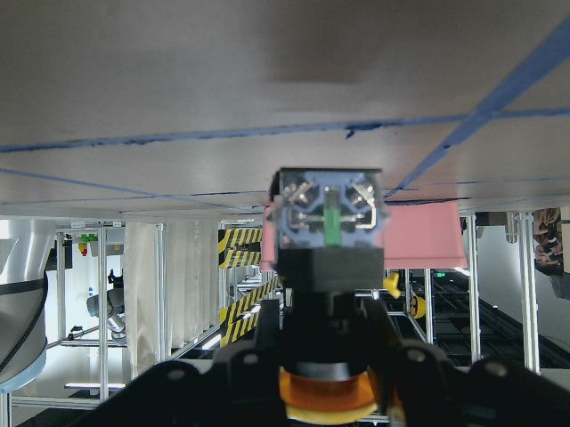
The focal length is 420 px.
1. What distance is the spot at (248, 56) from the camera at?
9 cm.
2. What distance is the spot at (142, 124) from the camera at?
15 cm.
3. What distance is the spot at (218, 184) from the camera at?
34 cm.
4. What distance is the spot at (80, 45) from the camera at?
8 cm.
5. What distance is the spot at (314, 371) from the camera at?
13 cm.
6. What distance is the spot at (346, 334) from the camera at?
13 cm.
